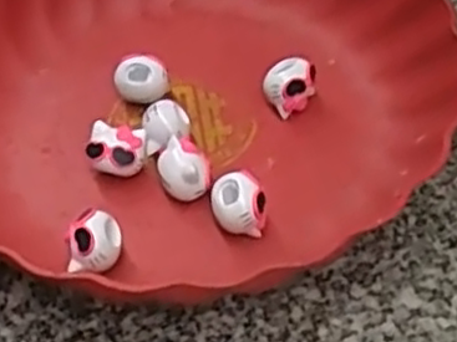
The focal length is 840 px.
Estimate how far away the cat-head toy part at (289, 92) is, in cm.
39.0
